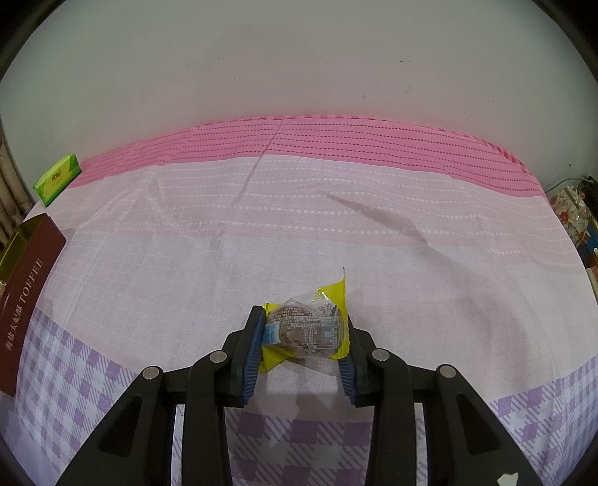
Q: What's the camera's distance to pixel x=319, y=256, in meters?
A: 0.150
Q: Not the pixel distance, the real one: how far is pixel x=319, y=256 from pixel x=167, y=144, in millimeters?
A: 349
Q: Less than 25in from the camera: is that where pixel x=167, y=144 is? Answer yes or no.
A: yes
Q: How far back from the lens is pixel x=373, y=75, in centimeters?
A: 25.9
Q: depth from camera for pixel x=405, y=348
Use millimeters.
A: 106
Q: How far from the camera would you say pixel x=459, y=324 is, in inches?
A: 4.3
